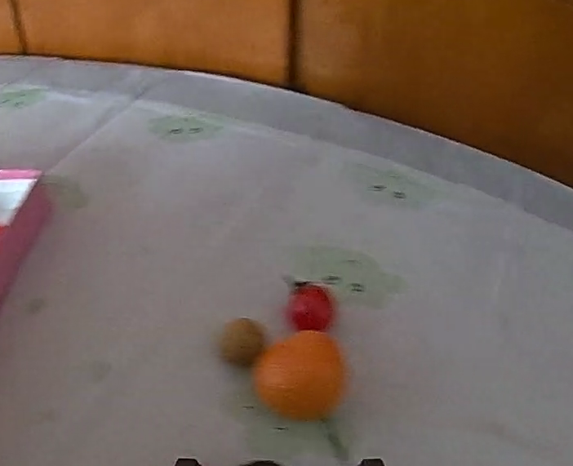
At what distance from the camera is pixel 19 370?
226 millimetres

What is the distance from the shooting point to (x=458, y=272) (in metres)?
0.294

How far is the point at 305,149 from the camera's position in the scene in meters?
0.376

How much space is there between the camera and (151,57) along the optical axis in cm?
50.7

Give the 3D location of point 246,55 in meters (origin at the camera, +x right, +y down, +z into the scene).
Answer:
(-0.038, -0.173, 0.465)

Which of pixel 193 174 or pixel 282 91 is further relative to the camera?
pixel 282 91

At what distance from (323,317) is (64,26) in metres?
0.490

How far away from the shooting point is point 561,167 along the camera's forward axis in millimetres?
392

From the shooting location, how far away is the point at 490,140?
411mm

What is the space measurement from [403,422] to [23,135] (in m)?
0.379

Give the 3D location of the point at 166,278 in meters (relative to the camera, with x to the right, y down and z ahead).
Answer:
(-0.068, 0.025, 0.276)

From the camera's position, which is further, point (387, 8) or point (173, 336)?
point (387, 8)

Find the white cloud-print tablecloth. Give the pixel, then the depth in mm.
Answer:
(534,340), 259 mm

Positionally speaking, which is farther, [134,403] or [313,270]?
[313,270]

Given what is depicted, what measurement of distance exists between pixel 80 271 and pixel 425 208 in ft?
0.739

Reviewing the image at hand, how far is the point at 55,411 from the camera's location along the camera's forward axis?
0.695 ft

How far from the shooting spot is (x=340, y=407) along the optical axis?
22.5cm

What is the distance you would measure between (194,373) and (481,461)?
0.477ft
